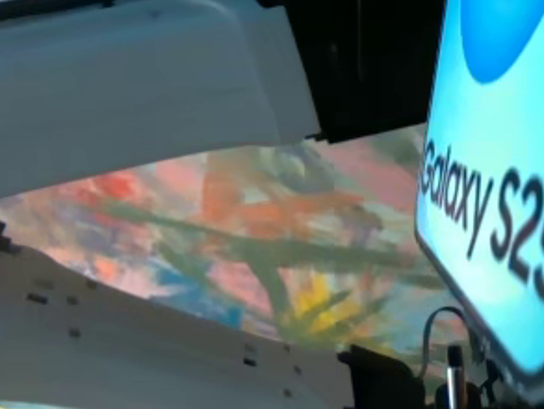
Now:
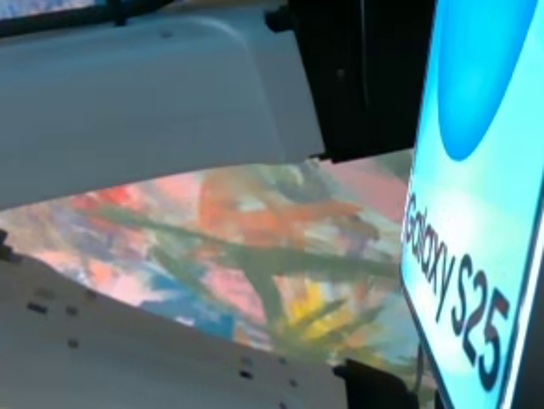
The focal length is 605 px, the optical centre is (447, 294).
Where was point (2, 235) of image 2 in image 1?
[1, 226]
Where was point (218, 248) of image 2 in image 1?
[222, 241]
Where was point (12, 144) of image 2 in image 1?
[4, 130]
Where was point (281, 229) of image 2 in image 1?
[284, 221]
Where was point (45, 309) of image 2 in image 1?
[45, 299]
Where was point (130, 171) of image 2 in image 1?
[127, 155]
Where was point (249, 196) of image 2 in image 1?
[252, 188]
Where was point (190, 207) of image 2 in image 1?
[193, 201]
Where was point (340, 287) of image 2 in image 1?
[346, 278]
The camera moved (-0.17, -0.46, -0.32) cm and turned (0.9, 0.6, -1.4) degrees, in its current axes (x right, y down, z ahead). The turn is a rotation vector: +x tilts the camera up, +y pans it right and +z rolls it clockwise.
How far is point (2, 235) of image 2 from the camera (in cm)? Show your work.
Same point in image 1: (1, 226)
Lens distortion: too large to triangulate
Depth by eye ≈ 29.3 cm
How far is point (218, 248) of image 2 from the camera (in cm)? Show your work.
Same point in image 1: (222, 241)
Lens distortion: small
Without the rotation = (222, 241) rotated by (-0.9, -0.6, 1.4) degrees = (216, 245)
Parallax in y = 245 - 248 = -3 px, too small to triangulate
Depth by eye ≈ 107.9 cm
